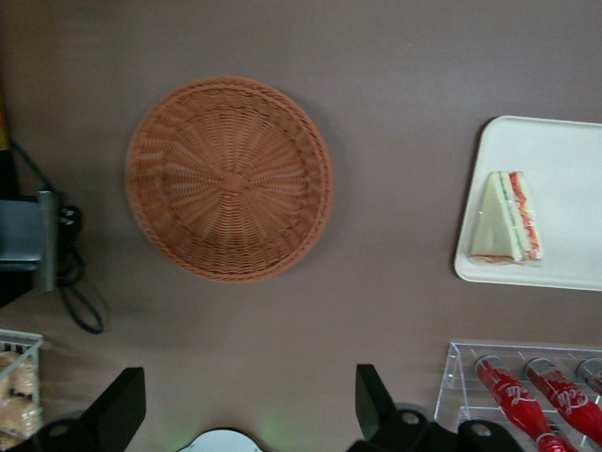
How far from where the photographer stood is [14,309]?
2.102 ft

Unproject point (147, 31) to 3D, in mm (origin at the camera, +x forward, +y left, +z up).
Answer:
(513, 221, 282)

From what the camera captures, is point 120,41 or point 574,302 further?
point 574,302

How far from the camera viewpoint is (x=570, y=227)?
0.589 metres

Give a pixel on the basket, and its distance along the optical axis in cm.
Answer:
(230,180), 55.4 cm

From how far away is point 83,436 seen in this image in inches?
4.05

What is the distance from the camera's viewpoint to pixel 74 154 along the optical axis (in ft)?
1.844

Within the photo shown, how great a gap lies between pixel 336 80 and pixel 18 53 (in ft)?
1.503

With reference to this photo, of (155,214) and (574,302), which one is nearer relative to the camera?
(155,214)

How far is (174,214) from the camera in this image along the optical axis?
567mm

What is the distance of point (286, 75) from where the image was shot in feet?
1.733

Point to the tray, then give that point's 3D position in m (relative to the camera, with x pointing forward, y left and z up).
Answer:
[564, 160], at (0.559, -0.403, 0.108)

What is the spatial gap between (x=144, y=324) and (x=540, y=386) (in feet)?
2.309

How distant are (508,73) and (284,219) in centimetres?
39.2

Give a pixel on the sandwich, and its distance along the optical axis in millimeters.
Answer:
(508, 219), 523 millimeters

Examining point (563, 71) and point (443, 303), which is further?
point (443, 303)

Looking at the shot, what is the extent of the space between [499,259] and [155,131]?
0.527m

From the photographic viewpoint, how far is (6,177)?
0.555 meters

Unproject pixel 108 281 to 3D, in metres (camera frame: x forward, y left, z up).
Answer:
(0.623, 0.335, -0.086)

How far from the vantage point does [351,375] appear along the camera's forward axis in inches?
26.54
